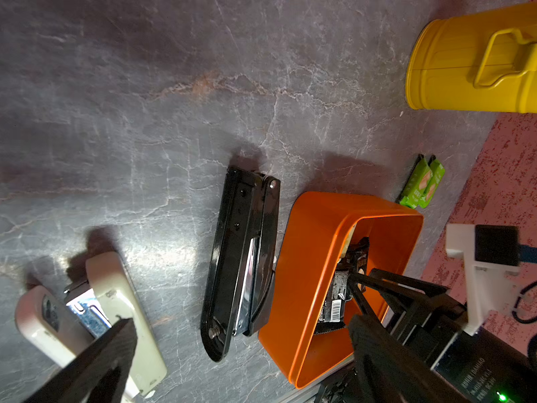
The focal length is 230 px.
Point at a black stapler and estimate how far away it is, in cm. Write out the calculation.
Location: (244, 257)
Edges: (230, 344), (259, 173)
Apparent size = √((259 - 230)² + (344 - 173)²) = 173 px
Physical size ≈ 13.0 cm
Distance = focal length · physical size / apparent size = 230 · 13.0 / 173 = 17.3 cm
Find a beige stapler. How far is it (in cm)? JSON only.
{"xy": [108, 313], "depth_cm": 12.5}
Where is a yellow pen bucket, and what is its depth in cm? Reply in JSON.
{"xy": [482, 59], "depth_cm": 21.1}
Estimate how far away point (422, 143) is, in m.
0.355
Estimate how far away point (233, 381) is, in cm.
26.9
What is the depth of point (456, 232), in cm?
21.1
